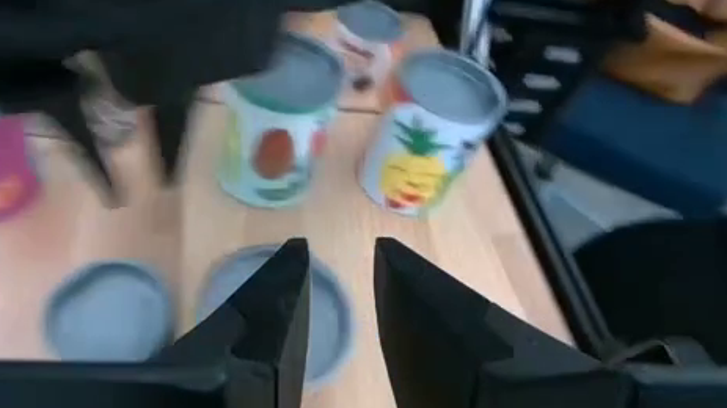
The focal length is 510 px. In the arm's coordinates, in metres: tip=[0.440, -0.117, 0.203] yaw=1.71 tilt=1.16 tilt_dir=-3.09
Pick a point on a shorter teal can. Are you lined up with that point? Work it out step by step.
Shorter teal can: at (281, 101)
Where the gripper would land if lowered vertically: below the image
Gap right in the image ≈ -0.001 m
Gap up in the image ≈ 0.149 m
Image right, in the arm's axes = (cos(yaw), sin(yaw)) = (cos(1.71), sin(1.71)) = (-0.139, 0.990)
Image up, in the arm's axes = (-sin(yaw), cos(yaw)) = (-0.990, -0.139)
Move = gap right · image right + gap up · image up = -0.001 · (-0.139, 0.990) + 0.149 · (-0.990, -0.139) = (-0.147, -0.022) m
Goal = tip + move = (0.440, -0.117) + (-0.147, -0.022) = (0.293, -0.139) m
Distance to move = √((-0.147)² + (-0.022)²) = 0.149 m
Lined up (within 0.02 m)? 0.149 ≥ 0.02, so no
